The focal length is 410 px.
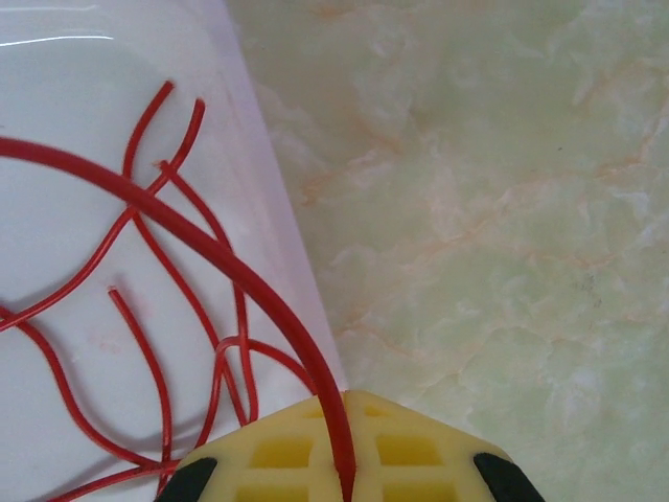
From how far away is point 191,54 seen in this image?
15.2 centimetres

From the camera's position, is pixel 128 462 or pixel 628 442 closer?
pixel 128 462

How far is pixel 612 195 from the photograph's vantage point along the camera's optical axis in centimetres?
20.4

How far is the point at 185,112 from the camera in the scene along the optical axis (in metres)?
0.15

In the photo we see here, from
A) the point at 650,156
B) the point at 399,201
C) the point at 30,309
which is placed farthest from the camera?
the point at 650,156

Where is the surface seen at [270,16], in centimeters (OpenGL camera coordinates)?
(-2.7, 9.4, -16.2)

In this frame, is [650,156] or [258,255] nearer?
[258,255]

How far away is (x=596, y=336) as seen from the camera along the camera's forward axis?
0.20 meters

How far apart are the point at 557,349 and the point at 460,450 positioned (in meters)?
0.16

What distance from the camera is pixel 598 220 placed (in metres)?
0.20

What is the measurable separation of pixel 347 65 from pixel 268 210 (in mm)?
70

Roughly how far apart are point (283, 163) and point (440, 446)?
125 mm

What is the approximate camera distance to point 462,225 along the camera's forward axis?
184mm

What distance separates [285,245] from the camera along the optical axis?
0.17m

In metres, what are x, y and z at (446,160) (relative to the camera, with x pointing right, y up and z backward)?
(0.049, 0.041, -0.182)

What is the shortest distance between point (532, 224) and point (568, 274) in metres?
0.03

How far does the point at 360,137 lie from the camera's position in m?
0.17

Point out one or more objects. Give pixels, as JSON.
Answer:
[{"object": "red cable", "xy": [262, 294]}]
